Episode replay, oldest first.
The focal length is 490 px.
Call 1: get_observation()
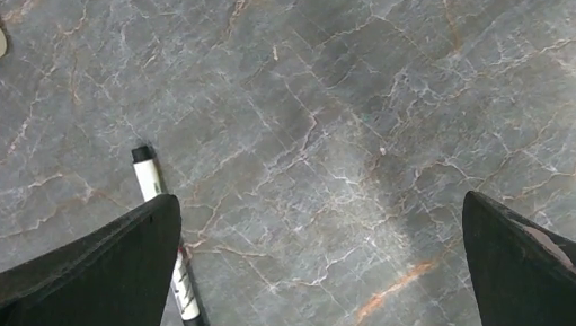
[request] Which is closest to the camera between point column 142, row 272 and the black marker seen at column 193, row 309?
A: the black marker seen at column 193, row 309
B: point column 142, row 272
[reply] B: point column 142, row 272
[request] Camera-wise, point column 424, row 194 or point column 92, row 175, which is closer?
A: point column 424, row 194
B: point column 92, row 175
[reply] A: point column 424, row 194
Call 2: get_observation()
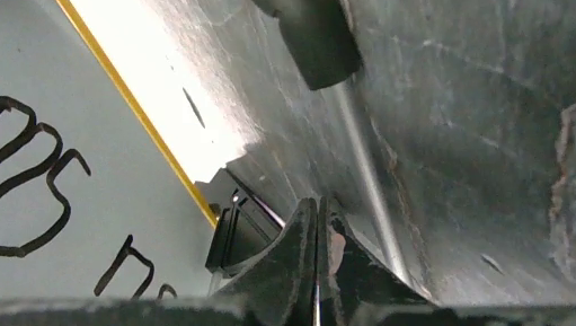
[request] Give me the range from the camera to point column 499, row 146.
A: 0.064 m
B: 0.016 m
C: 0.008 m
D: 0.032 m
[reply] A: 0.064 m
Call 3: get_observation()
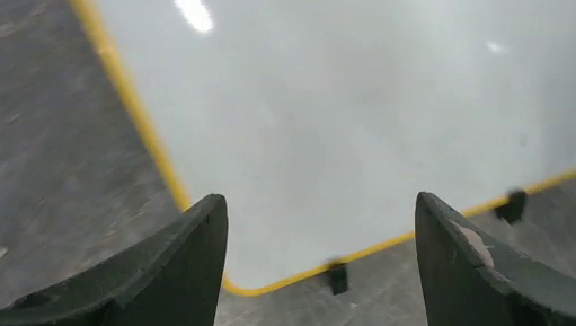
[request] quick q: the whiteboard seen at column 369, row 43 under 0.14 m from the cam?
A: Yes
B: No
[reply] B: No
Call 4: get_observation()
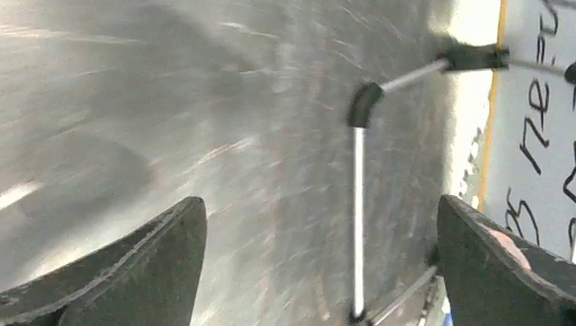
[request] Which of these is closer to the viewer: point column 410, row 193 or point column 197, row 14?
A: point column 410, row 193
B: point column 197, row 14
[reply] B: point column 197, row 14
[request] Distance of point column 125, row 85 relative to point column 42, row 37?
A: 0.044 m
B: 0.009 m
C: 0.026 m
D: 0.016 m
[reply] C: 0.026 m
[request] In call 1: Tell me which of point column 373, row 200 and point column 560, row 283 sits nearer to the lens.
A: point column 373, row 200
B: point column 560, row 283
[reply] B: point column 560, row 283
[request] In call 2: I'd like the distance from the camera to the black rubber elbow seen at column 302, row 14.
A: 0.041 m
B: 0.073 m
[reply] B: 0.073 m
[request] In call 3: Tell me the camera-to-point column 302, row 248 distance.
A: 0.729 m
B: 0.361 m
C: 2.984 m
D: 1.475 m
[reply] B: 0.361 m
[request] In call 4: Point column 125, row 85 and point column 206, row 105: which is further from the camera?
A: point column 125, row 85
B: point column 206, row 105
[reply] B: point column 206, row 105
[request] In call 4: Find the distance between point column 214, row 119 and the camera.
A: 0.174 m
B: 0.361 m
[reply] A: 0.174 m
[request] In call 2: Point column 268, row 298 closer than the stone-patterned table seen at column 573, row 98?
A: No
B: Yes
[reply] A: No
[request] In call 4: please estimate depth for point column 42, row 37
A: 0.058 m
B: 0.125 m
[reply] B: 0.125 m
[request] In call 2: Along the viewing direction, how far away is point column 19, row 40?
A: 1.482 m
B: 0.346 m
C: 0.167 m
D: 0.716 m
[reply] C: 0.167 m
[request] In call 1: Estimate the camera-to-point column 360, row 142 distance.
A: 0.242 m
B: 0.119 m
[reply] A: 0.242 m
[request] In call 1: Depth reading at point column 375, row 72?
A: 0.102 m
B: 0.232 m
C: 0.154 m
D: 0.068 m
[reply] B: 0.232 m
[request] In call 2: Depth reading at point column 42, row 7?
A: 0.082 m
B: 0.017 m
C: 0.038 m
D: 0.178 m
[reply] D: 0.178 m
